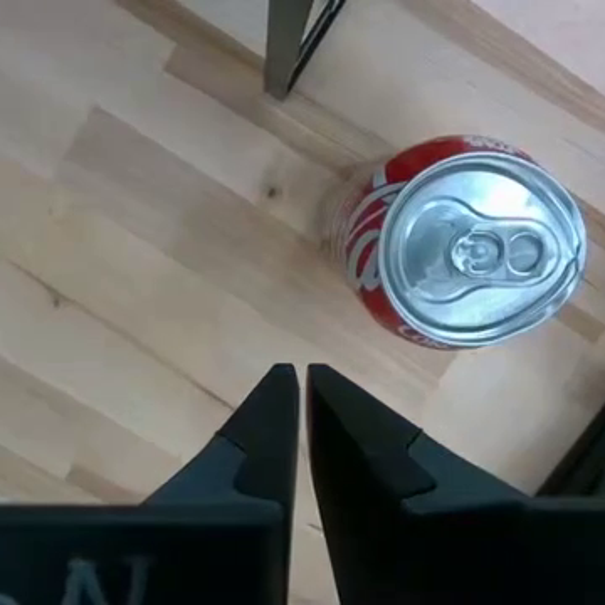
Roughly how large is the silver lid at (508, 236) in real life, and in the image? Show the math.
Physical size ≈ 5.3 cm
Opposite edges: (384, 283), (576, 211)
Size in pixels = √((576 − 384)² + (283 − 211)²) = 205 px
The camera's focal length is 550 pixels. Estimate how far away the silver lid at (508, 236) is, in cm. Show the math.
Depth = focal length × physical size ÷ size in pixels = 550 × 5.3 ÷ 205 = 14.2 cm
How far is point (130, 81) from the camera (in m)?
0.256
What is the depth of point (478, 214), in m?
0.144
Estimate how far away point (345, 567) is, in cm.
7.8
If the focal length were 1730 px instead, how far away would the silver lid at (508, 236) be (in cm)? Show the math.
Depth = focal length × physical size ÷ size in pixels = 1730 × 5.3 ÷ 205 = 44.7 cm
